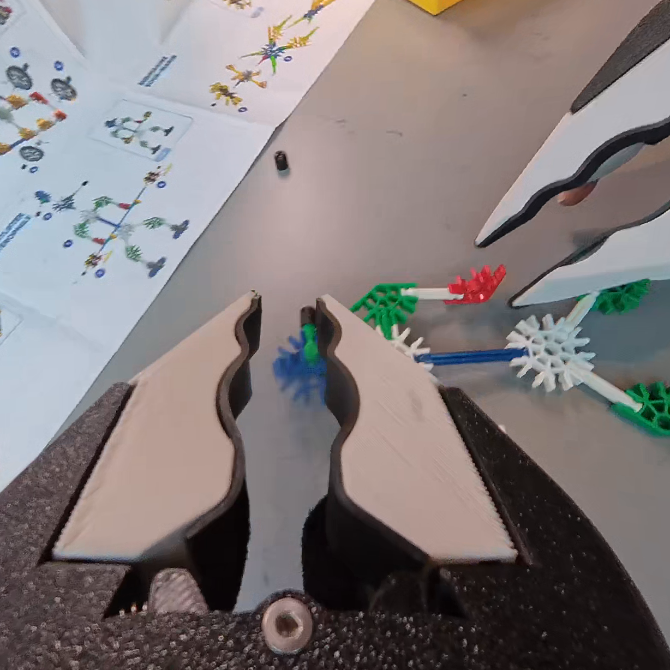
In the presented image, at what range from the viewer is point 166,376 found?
3.76 inches

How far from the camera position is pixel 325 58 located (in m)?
0.342

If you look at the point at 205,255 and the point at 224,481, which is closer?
the point at 224,481

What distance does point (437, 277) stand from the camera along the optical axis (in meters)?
0.252

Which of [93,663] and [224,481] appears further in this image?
[224,481]

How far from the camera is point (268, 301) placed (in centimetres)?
25.2

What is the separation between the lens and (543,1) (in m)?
0.350

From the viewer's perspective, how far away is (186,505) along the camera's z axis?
0.222 feet

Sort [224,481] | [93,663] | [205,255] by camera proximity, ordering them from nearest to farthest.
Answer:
[93,663]
[224,481]
[205,255]

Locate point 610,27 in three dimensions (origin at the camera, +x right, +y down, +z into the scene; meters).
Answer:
(0.188, -0.214, 0.332)

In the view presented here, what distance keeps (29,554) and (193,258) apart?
22.9 centimetres

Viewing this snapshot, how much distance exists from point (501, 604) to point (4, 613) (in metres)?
0.065

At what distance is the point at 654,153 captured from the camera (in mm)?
280

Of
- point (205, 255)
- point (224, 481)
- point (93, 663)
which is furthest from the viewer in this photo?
point (205, 255)

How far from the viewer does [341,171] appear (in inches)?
11.48

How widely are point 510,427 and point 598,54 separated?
0.273 m

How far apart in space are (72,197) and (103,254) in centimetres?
6.2

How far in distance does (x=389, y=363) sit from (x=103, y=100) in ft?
1.186

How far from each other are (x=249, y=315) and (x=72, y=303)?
0.194 metres

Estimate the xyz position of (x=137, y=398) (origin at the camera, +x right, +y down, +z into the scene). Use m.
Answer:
(-0.042, 0.013, 0.088)

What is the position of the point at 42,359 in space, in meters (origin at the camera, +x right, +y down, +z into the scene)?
(-0.173, 0.014, 0.242)

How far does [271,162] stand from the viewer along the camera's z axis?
0.300 m
